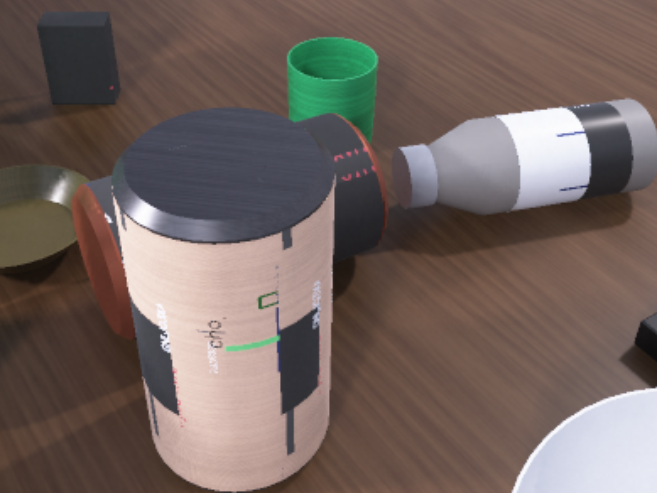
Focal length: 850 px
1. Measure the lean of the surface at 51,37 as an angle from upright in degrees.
0°
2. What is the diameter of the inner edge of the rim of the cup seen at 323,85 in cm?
4.6 centimeters
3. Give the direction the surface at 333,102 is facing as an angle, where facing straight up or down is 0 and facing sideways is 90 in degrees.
89°
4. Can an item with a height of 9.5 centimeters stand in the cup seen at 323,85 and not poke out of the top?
No
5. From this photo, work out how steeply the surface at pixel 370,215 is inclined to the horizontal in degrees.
80°
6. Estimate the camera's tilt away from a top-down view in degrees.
49°
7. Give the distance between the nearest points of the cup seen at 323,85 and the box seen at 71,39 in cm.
10.7 centimeters
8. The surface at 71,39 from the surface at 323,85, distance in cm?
15.2 centimeters
